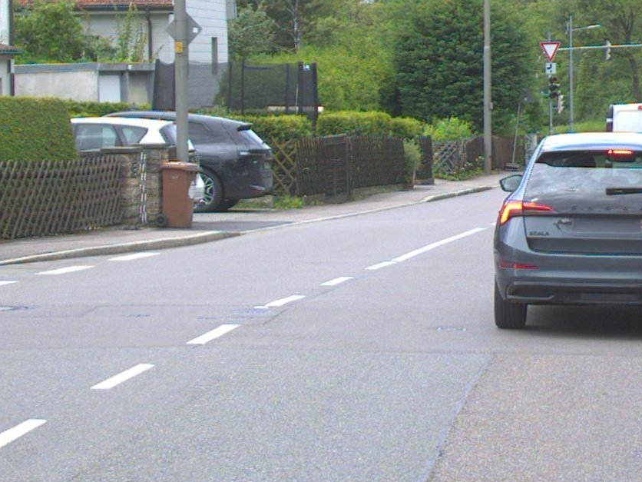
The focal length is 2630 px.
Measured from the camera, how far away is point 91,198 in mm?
33546

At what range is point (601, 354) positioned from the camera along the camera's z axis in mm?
17516

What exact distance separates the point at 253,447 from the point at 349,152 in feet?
125

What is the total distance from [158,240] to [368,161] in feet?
72.0

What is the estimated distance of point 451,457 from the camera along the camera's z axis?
12.2 metres

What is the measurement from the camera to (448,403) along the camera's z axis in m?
14.6

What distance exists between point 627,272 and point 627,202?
0.48 meters

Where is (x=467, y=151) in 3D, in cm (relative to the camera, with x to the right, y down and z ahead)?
(396, -241, 7111)

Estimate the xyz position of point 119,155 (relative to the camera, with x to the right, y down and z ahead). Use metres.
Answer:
(-2.92, -1.23, 38.34)

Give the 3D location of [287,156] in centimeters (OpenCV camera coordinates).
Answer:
(-57, -144, 4516)

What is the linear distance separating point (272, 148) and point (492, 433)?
3211 cm

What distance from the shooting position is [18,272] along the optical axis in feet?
86.8

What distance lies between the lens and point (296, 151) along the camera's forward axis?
47947mm

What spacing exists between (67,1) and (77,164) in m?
40.1

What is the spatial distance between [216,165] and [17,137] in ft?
16.9

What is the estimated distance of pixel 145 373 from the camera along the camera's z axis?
15855mm

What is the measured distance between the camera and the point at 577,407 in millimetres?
14330

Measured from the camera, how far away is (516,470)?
38.7 ft
